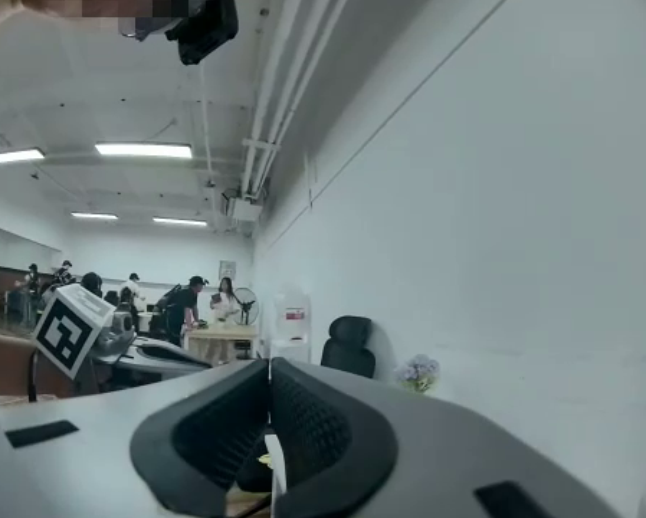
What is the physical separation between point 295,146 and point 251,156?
69.7cm

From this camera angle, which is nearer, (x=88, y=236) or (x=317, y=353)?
(x=317, y=353)

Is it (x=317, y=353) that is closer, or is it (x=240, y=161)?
(x=317, y=353)

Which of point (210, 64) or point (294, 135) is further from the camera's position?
point (294, 135)

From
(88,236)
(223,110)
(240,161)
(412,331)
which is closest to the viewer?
(412,331)

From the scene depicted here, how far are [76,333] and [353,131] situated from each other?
1.672m

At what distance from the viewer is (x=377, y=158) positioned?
1.184m

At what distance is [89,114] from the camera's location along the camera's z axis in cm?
155.5

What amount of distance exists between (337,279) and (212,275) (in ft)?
13.990

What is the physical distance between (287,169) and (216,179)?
1.450m

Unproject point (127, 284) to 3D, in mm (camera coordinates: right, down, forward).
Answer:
(-4429, 603, 3699)

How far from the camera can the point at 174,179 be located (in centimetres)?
335.2

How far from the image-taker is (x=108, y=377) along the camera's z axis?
0.411 feet

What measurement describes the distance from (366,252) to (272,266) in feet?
7.575

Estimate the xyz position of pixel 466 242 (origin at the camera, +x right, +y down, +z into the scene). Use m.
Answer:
(0.504, -0.056, 0.723)

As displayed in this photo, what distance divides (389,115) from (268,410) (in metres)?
1.354

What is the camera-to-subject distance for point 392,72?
1.012 m

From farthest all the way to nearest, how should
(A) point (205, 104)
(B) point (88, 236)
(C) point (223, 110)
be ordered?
(B) point (88, 236)
(C) point (223, 110)
(A) point (205, 104)

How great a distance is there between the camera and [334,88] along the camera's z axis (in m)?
1.655

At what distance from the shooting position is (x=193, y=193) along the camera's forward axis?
393.1cm

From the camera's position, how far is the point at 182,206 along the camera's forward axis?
161.85 inches

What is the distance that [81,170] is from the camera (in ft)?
7.645

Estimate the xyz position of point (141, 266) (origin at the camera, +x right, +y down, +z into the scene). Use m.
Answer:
(-4.386, 0.202, 4.144)
